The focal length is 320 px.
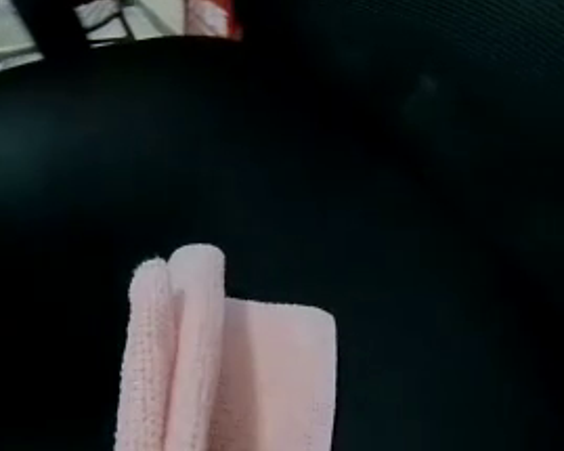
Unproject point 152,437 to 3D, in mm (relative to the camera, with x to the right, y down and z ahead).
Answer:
(-31, 56, 65)

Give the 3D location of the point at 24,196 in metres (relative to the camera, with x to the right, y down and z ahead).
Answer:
(-0.153, -0.027, 0.153)

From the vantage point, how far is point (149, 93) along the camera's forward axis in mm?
247

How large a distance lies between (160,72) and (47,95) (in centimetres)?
10.3

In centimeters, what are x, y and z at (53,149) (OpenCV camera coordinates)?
(-14.9, -6.0, 18.0)

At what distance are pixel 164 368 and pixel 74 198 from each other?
14.0cm

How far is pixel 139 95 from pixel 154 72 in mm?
42

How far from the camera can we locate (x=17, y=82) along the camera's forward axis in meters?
0.207

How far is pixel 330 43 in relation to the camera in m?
0.299

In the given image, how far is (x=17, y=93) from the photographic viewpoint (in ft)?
0.654

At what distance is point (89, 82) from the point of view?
233mm

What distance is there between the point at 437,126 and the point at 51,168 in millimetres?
287

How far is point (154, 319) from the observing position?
0.087 meters

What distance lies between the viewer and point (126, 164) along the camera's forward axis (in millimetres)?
195

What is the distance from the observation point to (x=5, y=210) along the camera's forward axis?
0.142 meters

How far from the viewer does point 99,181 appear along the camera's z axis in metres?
0.180
